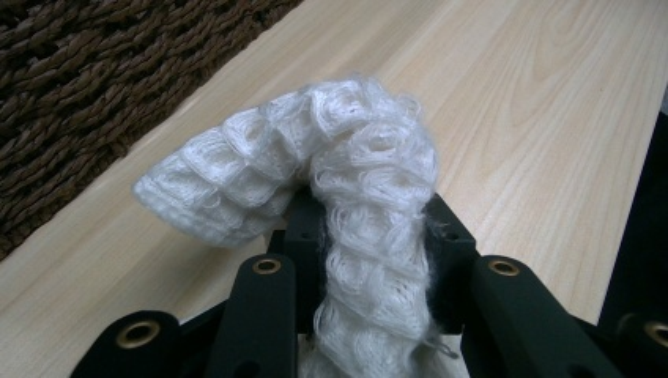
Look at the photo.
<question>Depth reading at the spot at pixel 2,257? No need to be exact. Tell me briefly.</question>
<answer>Somewhere near 13 centimeters.</answer>
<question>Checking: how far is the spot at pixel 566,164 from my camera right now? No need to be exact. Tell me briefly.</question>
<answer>Roughly 18 centimeters.</answer>
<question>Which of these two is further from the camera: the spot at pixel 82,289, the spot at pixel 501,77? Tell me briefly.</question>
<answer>The spot at pixel 501,77 lies farther out.</answer>
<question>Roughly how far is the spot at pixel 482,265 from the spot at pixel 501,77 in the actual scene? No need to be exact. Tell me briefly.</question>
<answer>Roughly 17 centimeters.</answer>
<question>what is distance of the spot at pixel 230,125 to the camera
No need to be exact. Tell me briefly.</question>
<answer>Somewhere near 9 centimeters.</answer>
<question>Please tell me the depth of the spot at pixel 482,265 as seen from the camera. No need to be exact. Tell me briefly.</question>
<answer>It's about 7 centimeters away.</answer>
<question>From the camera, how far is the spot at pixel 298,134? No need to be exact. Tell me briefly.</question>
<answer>The spot at pixel 298,134 sits about 9 centimeters away.</answer>
